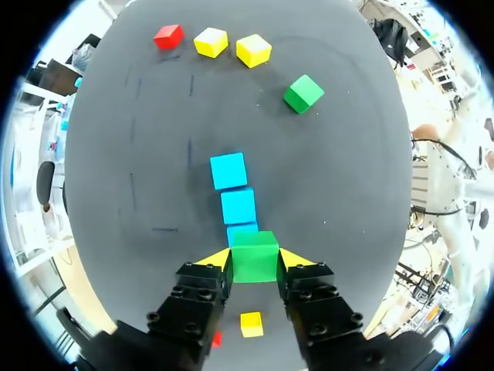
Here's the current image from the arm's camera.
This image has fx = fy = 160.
[request] What horizontal direction, left or right, takes the green cube at pixel (304, 92) to the blue cube at pixel (227, 166) in this picture?
[reply] left
[request] In this photo, which way must the blue cube at pixel (227, 166) travel vertically to reach the green cube at pixel (304, 92): up or down?
[reply] up
[request] Measured from the small yellow cube at pixel (251, 324), is the green cube at pixel (304, 92) up or down in the camera frame?
[reply] up
[request] Is the blue cube at pixel (227, 166) too big across to fit between gripper fingers set to 18 millimetres? Yes or no?
[reply] yes
